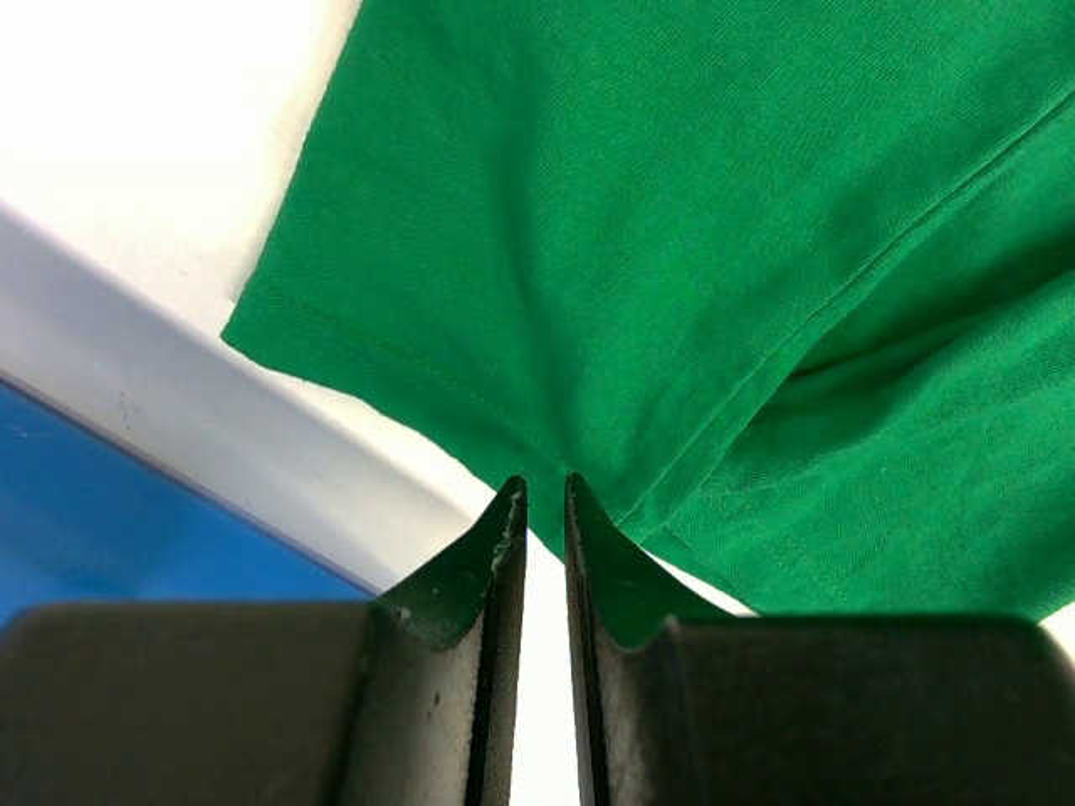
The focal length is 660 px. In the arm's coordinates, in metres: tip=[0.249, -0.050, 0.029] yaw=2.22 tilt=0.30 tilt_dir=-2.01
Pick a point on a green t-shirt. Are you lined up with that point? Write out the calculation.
Green t-shirt: at (729, 261)
Spot straight below the gripper: (549, 443)
Error right in the picture: about 0.038 m
Error up in the picture: about 0.048 m
Picture right, in the arm's axes = (cos(yaw), sin(yaw)) = (cos(2.22), sin(2.22)) = (-0.605, 0.797)
Picture up, in the arm's axes = (-sin(yaw), cos(yaw)) = (-0.797, -0.605)
Move = error right * picture right + error up * picture up = 0.038 * (-0.605, 0.797) + 0.048 * (-0.797, -0.605) = (-0.061, 0.001) m
New position = tip + move = (0.249, -0.050) + (-0.061, 0.001) = (0.188, -0.049) m
Distance to move = sqrt((-0.061)^2 + 0.001^2) = 0.061 m
Lined up (within 0.02 m)? 0.061 >= 0.02, so no
